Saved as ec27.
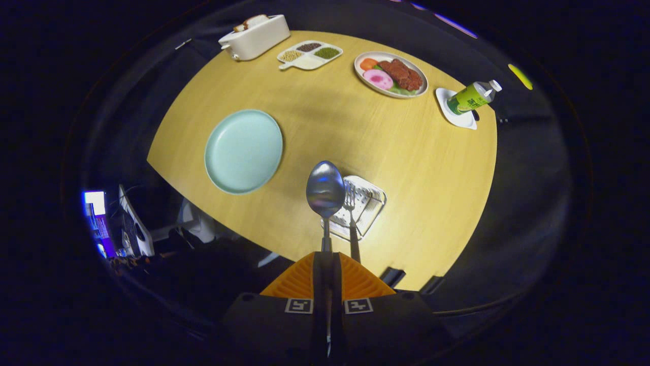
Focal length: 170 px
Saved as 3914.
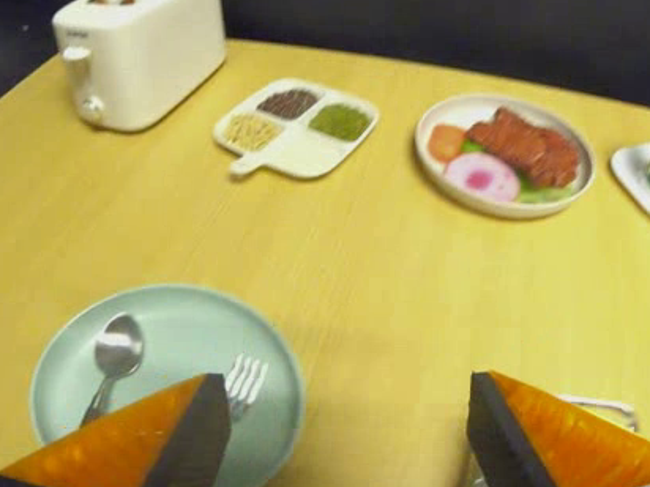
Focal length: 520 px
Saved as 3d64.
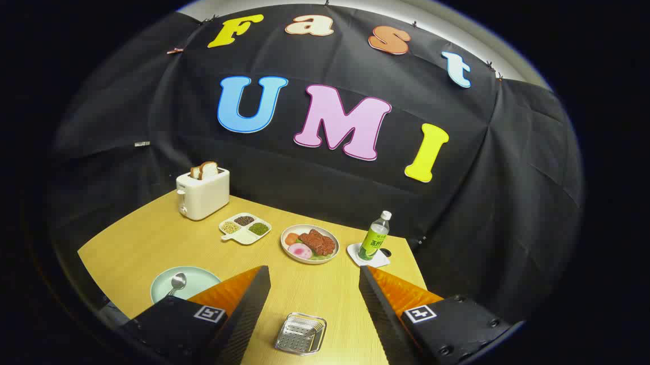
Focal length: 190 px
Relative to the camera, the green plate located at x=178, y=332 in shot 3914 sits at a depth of 391 mm.
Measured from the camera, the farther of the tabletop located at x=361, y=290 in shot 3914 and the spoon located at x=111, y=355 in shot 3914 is the tabletop.
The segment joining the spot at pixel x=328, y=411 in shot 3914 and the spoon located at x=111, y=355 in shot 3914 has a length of 171 mm.
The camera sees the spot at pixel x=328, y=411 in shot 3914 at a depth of 350 mm.
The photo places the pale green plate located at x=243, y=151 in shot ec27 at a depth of 330 mm.
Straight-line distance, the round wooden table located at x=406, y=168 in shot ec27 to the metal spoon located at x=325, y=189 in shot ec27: 242 mm.
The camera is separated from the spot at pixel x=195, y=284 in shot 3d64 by 301 mm.
